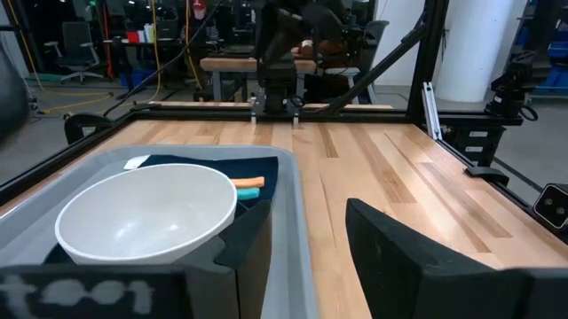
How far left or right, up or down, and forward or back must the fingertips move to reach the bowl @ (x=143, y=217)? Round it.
Left: 16 cm, then down: 11 cm, then forward: 17 cm.

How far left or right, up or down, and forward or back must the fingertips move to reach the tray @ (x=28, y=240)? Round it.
Left: 31 cm, then down: 14 cm, then forward: 18 cm.

